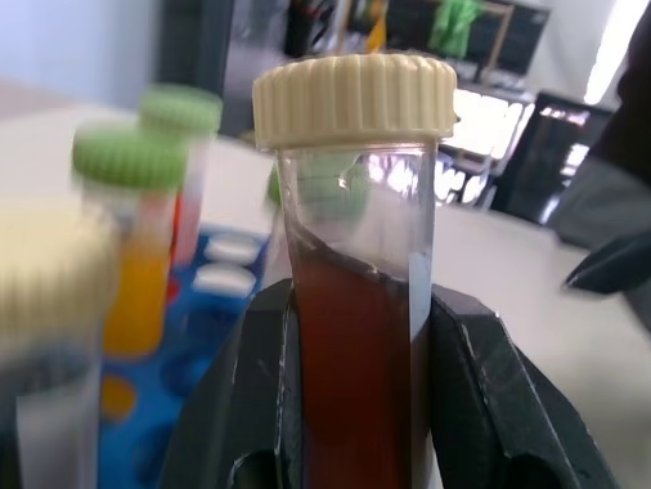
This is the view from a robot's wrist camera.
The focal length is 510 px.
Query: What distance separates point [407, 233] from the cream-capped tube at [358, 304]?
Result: 1.3 centimetres
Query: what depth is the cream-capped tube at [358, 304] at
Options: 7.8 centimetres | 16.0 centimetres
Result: 7.8 centimetres
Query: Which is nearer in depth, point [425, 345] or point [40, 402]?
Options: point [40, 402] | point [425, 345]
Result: point [425, 345]
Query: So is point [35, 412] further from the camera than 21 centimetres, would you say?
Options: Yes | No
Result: No
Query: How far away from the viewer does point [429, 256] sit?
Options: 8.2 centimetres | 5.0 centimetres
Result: 8.2 centimetres
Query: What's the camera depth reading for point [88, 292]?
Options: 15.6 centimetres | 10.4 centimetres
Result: 10.4 centimetres
